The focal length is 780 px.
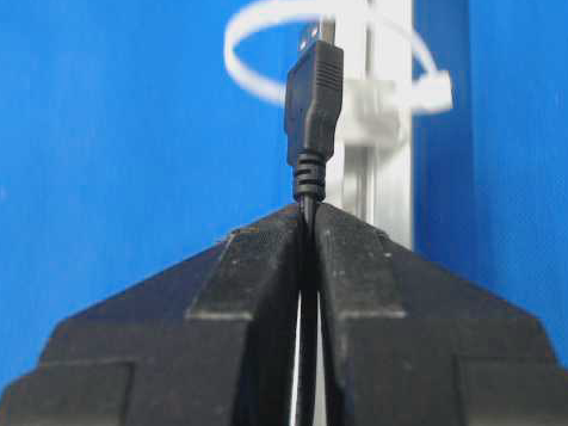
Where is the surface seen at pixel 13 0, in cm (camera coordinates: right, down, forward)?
(-9.3, -7.3, 26.8)

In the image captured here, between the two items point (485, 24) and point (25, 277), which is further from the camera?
point (485, 24)

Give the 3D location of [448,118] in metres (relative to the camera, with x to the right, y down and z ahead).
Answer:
(0.053, -0.030, 0.247)

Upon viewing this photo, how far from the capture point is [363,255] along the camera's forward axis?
4.38 inches

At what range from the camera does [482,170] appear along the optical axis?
9.44 inches

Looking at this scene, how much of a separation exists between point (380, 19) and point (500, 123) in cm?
9.0

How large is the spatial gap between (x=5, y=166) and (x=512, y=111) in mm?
161

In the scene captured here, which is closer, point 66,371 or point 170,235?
point 66,371

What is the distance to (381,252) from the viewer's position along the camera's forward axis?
0.373 feet

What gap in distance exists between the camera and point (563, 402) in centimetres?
6.8

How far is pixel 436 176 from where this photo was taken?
239mm

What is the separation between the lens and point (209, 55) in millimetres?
258

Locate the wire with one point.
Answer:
(314,127)

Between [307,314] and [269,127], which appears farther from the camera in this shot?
[269,127]

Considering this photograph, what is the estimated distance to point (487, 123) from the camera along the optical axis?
24.6 centimetres

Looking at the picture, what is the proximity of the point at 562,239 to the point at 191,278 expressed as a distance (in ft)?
0.53

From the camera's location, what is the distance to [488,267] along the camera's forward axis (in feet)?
0.75

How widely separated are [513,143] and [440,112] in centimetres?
2.5
